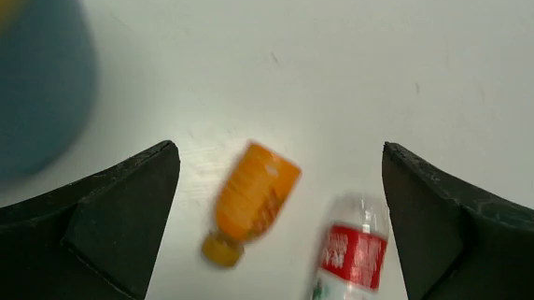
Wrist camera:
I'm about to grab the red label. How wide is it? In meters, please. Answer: 0.060 meters.
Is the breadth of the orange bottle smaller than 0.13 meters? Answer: Yes.
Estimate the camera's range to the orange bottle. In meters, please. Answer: 0.350 meters.
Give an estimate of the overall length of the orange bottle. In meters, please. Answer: 0.119 meters.
